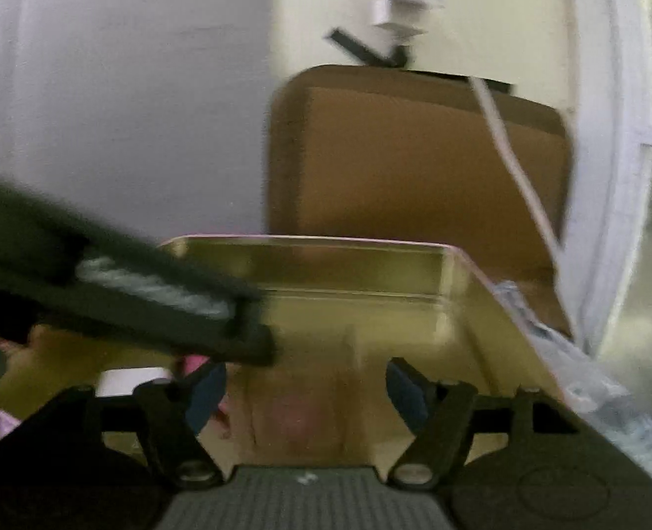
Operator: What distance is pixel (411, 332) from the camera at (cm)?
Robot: Around 34.9 cm.
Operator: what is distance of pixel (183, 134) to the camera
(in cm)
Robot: Approximately 38.7 cm.
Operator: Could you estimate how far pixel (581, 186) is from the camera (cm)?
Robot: Its depth is about 41.2 cm.
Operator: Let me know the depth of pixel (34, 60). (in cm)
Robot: Pixel (34, 60) sits about 33.0 cm away.
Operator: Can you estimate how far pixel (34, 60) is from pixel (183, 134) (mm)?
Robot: Approximately 275 mm.
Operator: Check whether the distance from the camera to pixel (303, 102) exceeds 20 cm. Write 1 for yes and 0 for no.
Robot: 1
